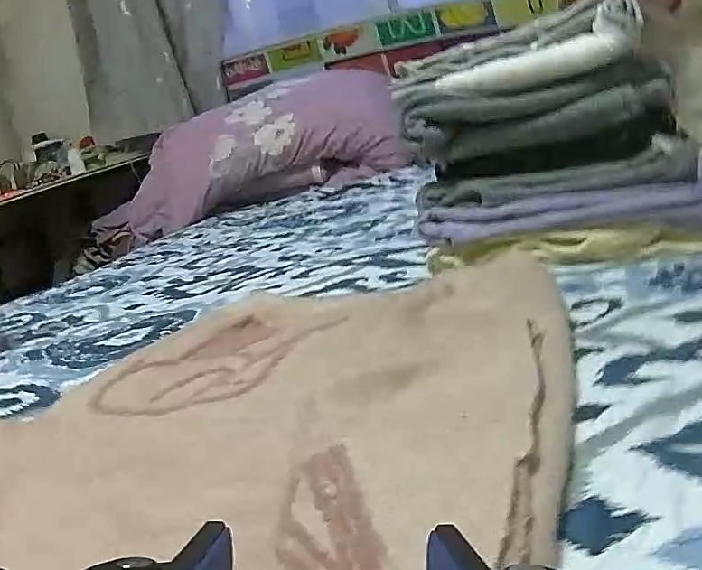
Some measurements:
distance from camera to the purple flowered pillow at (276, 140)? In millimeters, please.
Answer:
Depth: 1436 millimeters.
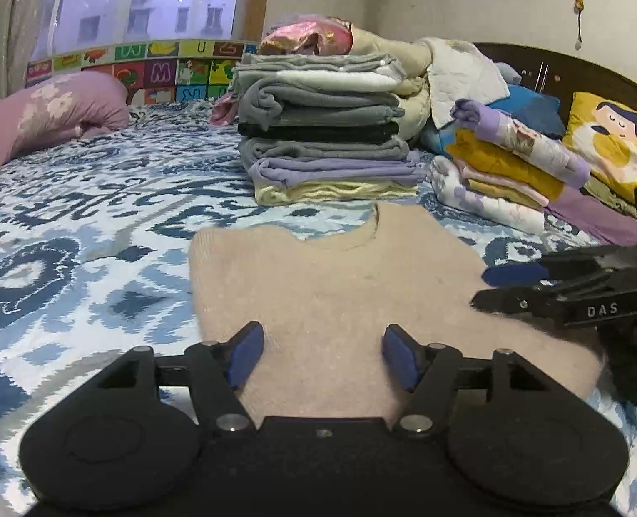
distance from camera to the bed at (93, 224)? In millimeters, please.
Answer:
Depth: 285 millimeters.
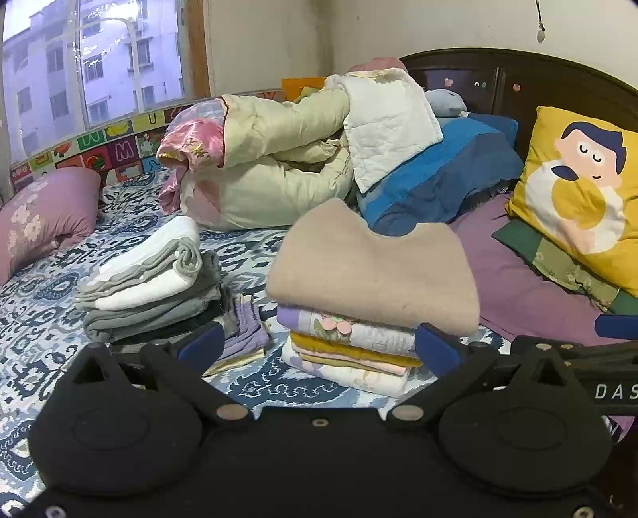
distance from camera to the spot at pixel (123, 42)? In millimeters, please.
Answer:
Depth: 1012 millimeters.
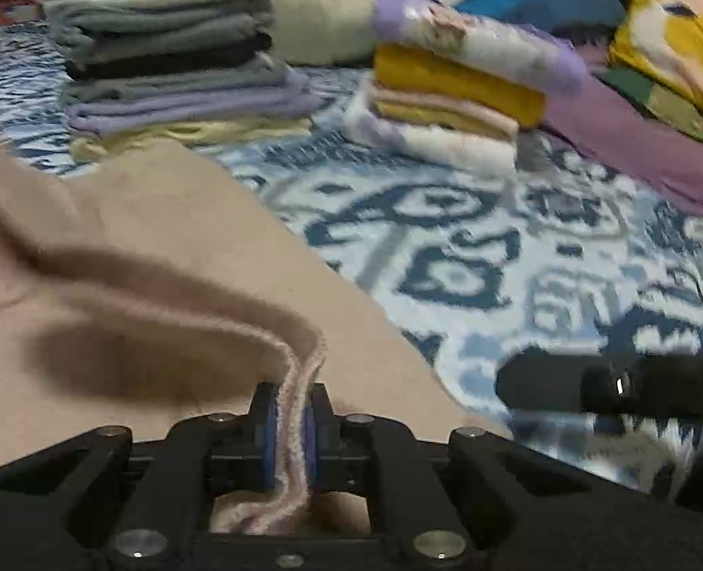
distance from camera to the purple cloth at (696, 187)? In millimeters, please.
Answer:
Depth: 580 millimeters.
